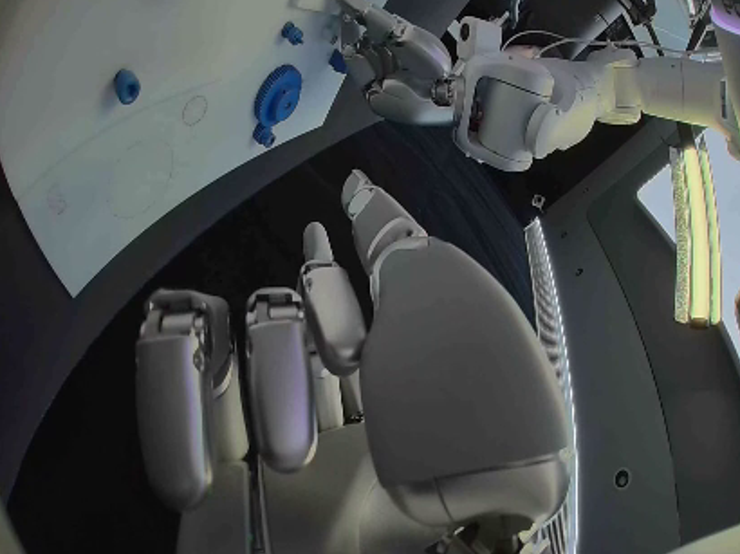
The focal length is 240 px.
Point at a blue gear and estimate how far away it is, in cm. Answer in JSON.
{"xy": [278, 98], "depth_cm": 20.9}
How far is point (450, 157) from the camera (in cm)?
194.7
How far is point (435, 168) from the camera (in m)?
1.629
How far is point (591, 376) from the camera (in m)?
1.172
